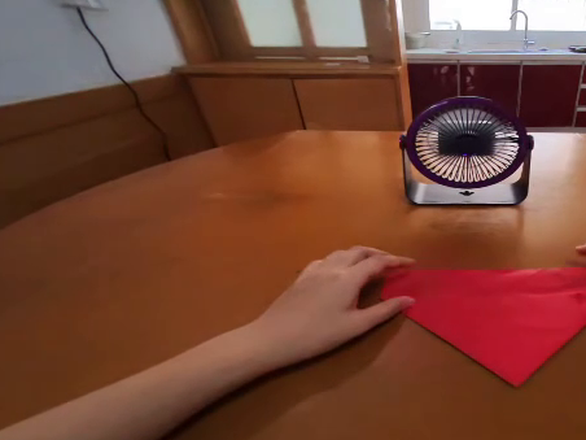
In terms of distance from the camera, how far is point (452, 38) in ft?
9.514

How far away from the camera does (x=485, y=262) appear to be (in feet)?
1.346

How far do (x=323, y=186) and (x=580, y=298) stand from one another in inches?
16.07

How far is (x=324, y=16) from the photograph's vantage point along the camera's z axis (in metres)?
1.864

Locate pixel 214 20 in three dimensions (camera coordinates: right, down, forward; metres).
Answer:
(-0.303, -1.142, 2.054)

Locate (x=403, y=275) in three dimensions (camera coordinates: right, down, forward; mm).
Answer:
(100, 72, 395)

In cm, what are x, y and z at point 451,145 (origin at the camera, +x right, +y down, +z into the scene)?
(18.3, -12.3, 48.3)

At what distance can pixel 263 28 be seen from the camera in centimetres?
200.2

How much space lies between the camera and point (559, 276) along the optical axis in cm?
32.6

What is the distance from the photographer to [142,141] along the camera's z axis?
1.792 m

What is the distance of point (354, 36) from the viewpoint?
73.06 inches

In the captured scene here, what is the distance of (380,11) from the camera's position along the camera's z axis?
162.6 cm

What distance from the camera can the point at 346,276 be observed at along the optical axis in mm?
320
